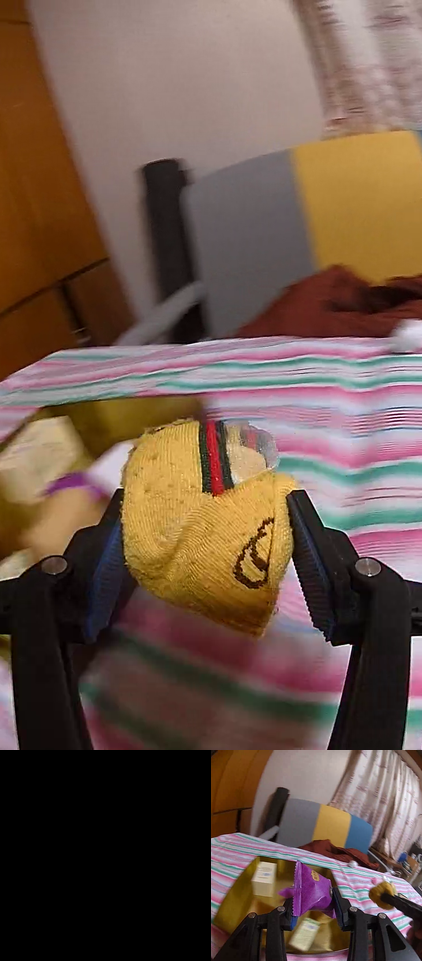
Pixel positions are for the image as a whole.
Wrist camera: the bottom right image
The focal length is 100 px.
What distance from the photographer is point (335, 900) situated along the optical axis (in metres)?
0.090

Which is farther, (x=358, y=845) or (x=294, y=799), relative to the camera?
(x=358, y=845)

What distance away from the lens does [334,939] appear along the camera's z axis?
0.534 ft

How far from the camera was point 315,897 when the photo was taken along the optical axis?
0.085m

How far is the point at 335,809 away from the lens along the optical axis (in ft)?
3.472

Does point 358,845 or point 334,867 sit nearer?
point 334,867

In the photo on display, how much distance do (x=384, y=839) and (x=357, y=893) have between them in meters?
1.328

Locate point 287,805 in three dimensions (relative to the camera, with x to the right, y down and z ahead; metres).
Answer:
(-0.311, -0.551, 0.954)

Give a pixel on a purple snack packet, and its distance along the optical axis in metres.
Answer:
(312, 891), 0.087 metres

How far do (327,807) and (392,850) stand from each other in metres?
1.383

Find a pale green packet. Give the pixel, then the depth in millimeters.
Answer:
(305, 934), 135 millimeters

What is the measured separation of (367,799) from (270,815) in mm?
1292

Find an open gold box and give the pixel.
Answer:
[231, 896]

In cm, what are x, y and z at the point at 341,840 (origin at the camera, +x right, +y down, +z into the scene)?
(28.1, -17.1, 110.2)

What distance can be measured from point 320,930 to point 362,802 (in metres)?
1.482

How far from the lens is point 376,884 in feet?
1.448

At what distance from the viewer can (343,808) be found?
3.931 feet

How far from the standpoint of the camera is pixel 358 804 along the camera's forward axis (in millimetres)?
1162

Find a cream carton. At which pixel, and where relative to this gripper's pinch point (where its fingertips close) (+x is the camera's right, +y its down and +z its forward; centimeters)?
(264, 880), offset (-12.9, 1.4, 9.2)

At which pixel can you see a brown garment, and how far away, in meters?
(335, 852), 0.755 meters

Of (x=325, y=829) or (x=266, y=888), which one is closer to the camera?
(x=266, y=888)

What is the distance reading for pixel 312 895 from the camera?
85 millimetres
